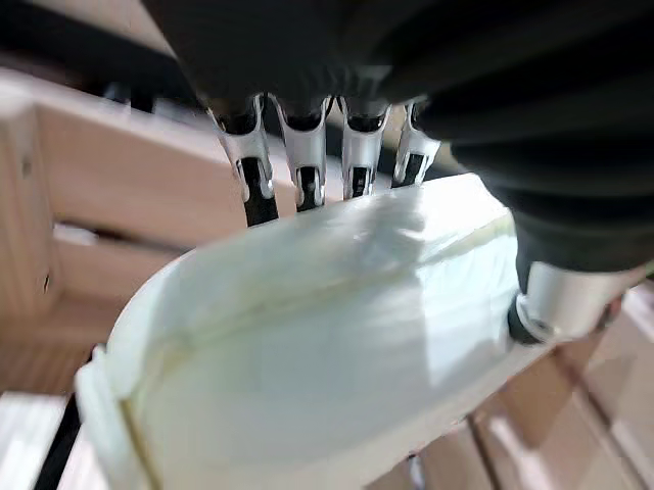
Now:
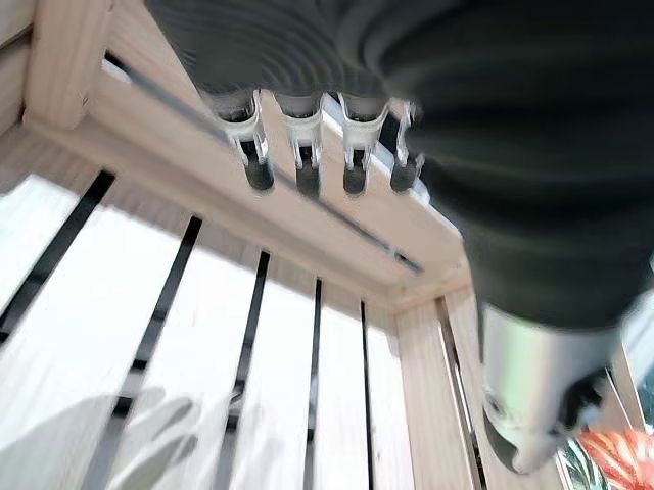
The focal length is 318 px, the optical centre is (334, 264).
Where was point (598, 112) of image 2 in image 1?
on the gripper
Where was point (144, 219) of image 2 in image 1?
hidden
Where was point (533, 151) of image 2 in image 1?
on the gripper
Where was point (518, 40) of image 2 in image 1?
on the gripper
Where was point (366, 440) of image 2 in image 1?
out of view
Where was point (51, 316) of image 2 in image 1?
out of view
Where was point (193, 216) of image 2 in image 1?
hidden
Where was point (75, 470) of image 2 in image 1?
out of view
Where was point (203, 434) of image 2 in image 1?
out of view
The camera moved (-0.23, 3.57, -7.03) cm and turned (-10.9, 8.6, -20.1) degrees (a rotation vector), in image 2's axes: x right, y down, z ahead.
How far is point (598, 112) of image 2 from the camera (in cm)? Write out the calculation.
Same point in image 1: it moves with the camera, so can't triangulate
Depth by eye ≈ 4.9 cm
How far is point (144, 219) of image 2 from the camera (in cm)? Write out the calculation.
Same point in image 1: hidden, so can't triangulate
Depth by eye ≈ 29.3 cm
